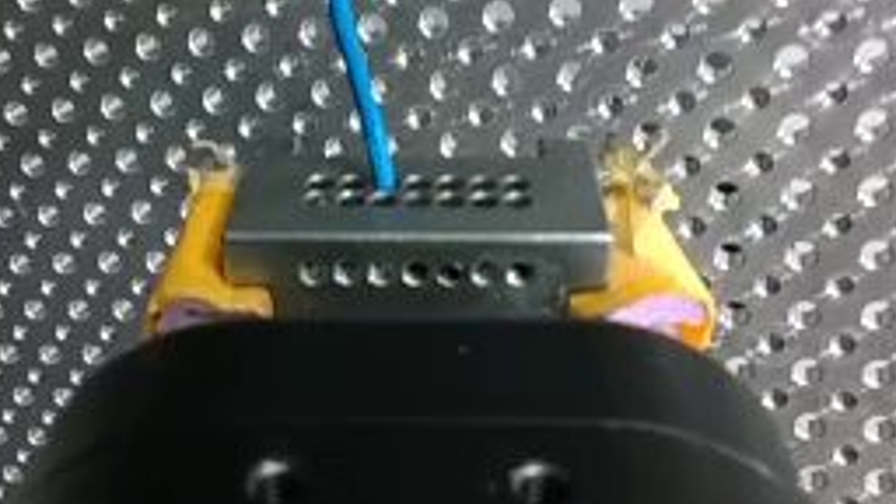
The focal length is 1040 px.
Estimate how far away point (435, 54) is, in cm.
32.1
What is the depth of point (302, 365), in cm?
8.5
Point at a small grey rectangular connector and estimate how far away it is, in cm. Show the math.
Location: (463, 246)
Edges: (225, 240), (606, 227)
Apparent size = √((606 - 225)² + (240 - 227)²) = 381 px
True size ≈ 4.3 cm
Depth = focal length × true size / apparent size = 1040 × 4.3 / 381 = 11.7 cm
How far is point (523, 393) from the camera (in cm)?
8.2
